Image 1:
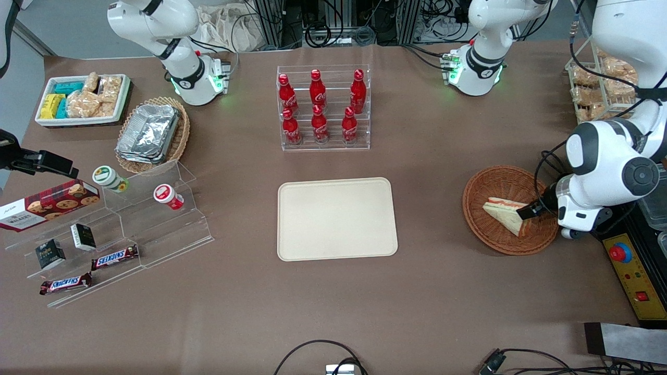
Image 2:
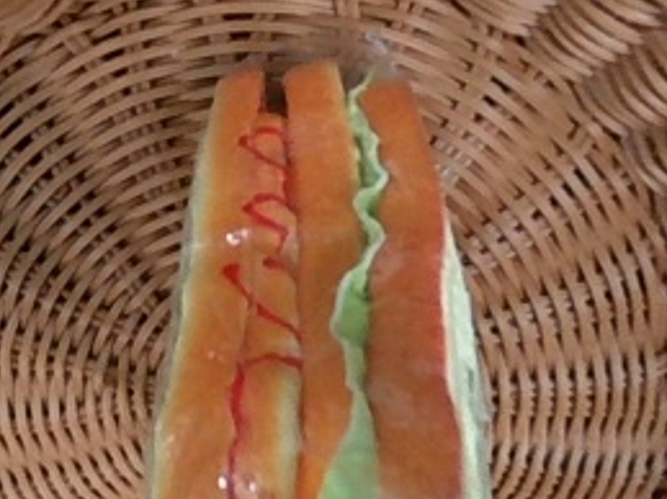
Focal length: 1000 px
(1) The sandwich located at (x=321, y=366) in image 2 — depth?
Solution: 161 millimeters.
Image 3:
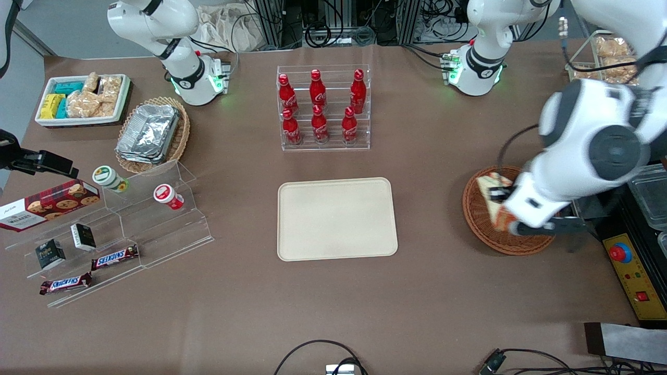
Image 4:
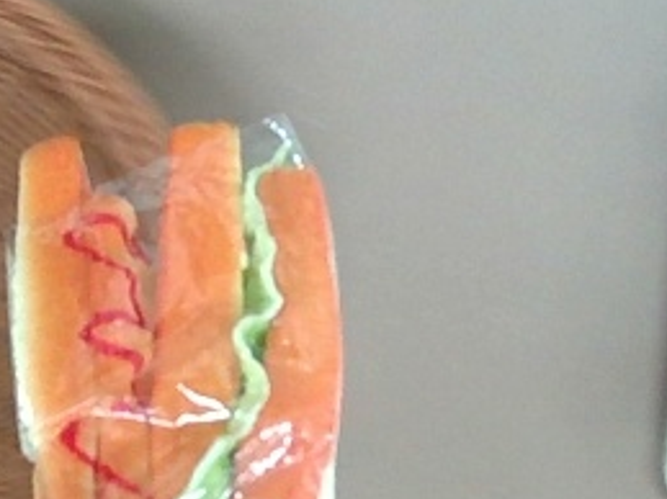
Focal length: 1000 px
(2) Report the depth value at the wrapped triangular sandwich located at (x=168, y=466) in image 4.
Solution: It's roughly 137 millimeters from the lens.
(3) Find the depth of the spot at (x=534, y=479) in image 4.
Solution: 503 millimeters.
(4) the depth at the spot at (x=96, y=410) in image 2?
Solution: It's roughly 267 millimeters from the lens.
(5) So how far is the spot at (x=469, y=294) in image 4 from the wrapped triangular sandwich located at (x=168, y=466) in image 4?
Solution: Approximately 344 millimeters.
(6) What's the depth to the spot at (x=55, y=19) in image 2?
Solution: The spot at (x=55, y=19) in image 2 sits about 238 millimeters away.
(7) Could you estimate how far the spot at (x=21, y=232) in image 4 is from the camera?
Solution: I'd say 164 millimeters.
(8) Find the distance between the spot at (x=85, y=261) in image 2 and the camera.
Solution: About 253 millimeters from the camera.
